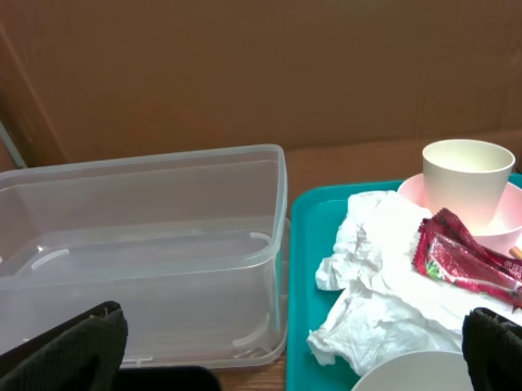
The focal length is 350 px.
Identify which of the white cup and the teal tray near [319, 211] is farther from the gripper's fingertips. teal tray
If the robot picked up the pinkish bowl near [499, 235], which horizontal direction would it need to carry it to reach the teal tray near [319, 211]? left
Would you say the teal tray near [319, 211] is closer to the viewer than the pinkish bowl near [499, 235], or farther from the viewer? farther
